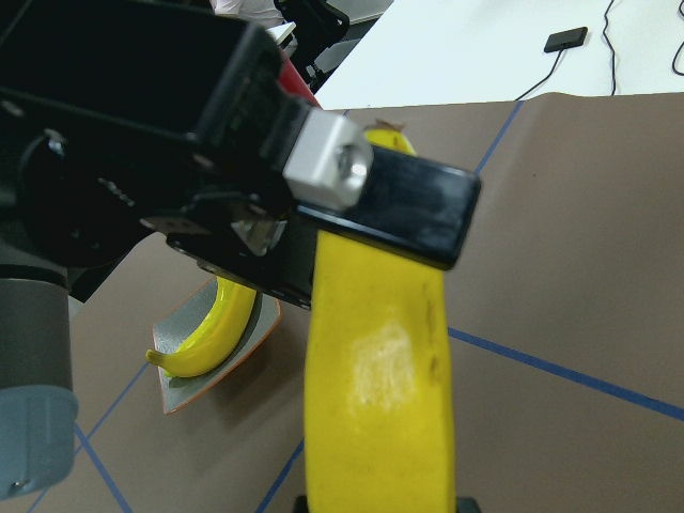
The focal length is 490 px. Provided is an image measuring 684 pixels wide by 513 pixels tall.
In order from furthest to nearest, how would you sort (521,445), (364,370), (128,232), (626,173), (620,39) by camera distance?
(620,39), (626,173), (521,445), (128,232), (364,370)

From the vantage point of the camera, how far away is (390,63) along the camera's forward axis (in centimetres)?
133.2

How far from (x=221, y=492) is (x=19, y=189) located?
0.558 m

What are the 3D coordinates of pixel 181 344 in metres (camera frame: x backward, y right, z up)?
(-0.712, -0.233, -0.130)

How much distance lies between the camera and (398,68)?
1.287m

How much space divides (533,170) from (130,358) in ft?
2.458

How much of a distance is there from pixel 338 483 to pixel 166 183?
0.296 feet

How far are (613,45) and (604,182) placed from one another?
46.5cm

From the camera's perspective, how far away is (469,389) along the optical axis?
1.689 feet

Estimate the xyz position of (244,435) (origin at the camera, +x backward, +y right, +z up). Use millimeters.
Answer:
(-641, -128, -235)

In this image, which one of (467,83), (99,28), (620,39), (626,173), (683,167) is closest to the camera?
(99,28)

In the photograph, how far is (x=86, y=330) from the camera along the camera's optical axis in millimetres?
1064

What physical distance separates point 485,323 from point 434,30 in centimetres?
102.1

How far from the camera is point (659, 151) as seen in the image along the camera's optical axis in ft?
1.873

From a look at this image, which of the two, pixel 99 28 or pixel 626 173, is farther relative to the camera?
pixel 626 173

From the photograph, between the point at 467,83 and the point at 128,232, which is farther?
the point at 467,83

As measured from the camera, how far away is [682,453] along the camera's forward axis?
0.386 m

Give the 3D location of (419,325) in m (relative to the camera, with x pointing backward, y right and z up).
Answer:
(-0.136, 0.021, -0.020)

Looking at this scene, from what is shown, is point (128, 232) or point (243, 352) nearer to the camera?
point (128, 232)

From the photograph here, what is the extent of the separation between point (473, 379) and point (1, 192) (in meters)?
0.470

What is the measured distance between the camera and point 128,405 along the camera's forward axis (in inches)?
32.00

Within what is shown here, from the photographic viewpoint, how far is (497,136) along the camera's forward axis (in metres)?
0.742

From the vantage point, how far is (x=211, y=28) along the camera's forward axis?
0.351 ft
